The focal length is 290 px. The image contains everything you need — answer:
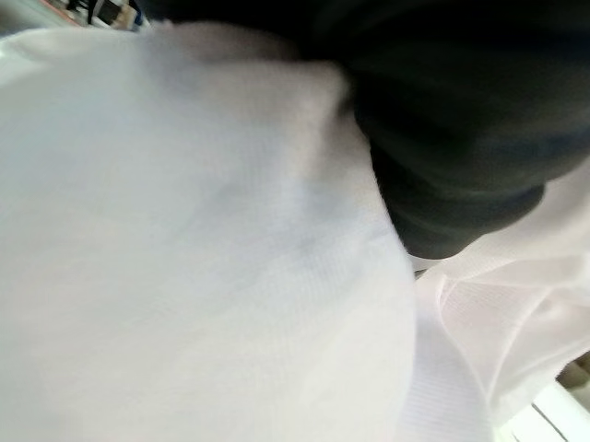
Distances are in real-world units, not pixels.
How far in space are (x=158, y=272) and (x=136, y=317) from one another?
0.011 m

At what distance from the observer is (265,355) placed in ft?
0.217

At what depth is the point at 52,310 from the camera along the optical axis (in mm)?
59

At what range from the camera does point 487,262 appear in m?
0.094

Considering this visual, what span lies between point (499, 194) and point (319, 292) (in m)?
0.045

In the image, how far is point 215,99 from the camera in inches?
2.38

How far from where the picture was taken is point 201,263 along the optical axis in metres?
0.072

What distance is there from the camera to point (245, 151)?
68mm

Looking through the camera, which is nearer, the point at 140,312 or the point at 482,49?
the point at 482,49

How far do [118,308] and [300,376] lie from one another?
0.140ft

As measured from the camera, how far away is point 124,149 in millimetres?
62

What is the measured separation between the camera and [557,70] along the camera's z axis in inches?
1.51

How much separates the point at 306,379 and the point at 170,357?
0.104 ft

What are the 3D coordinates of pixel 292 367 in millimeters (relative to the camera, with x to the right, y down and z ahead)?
(-2, 28, 64)

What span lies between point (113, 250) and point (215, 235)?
0.022m

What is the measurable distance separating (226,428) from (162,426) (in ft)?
0.042

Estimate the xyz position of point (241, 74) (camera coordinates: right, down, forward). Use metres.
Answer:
(-0.012, -0.032, 0.057)

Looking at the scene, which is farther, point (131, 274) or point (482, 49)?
point (131, 274)

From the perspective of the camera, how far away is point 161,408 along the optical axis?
62 millimetres

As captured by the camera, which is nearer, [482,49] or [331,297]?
[482,49]

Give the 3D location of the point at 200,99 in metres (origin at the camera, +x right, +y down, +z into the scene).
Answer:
(-0.021, -0.029, 0.060)
